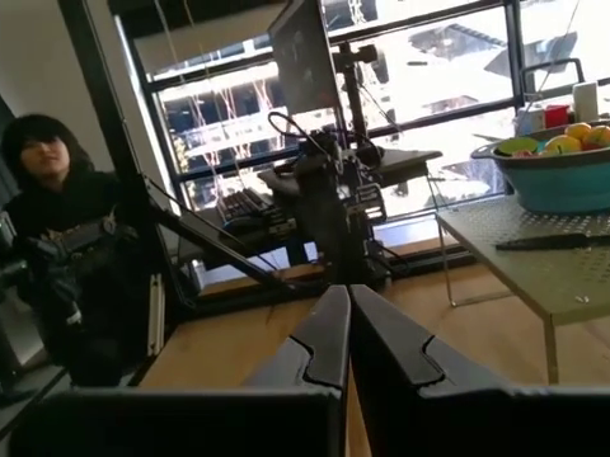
What's the depth to the surface at (519,359)? [mm] Somewhere near 480 mm.
what is distance of the surface at (592,75) to the camera
[mm] Roughly 3295 mm.
Please report the distance between the lens and the surface at (15,99). [mm] I'd estimate 3106 mm.
What distance is there between the surface at (592,75) and the surface at (186,376)? [mm] About 3976 mm apart.
Distance to the surface at (449,282) exceeds distance to the surface at (467,366) by how much? [mm] Something like 639 mm.
What depth would a depth sensor at the camera report for the surface at (186,376)? [mm] That's 617 mm.
